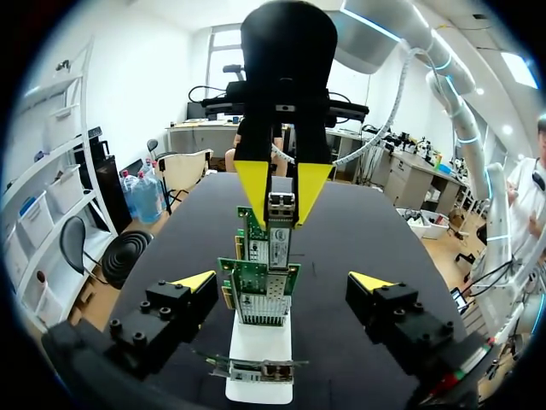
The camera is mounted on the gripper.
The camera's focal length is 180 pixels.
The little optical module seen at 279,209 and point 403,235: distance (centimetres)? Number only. 46
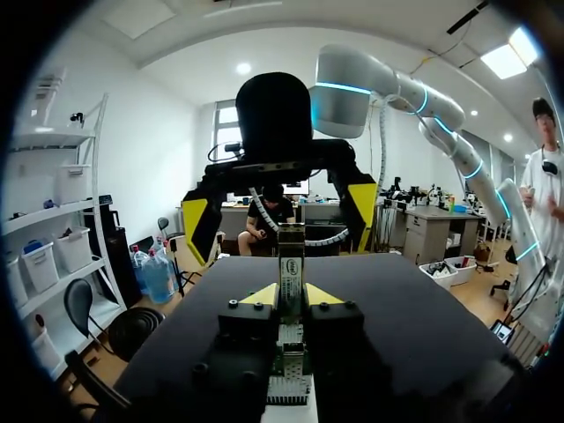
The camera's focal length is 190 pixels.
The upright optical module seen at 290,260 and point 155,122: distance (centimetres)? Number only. 282
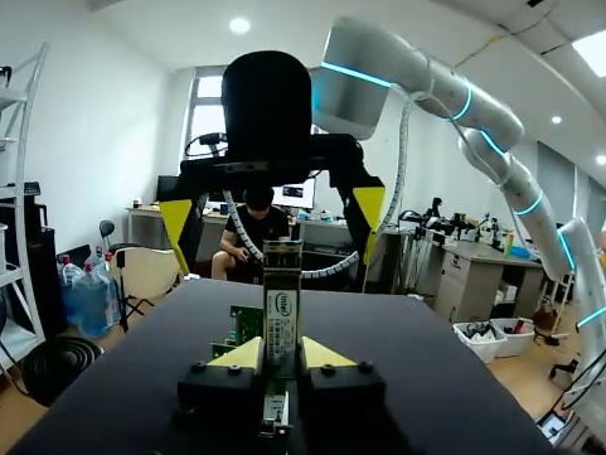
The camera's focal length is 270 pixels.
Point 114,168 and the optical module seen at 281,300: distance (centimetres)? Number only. 286
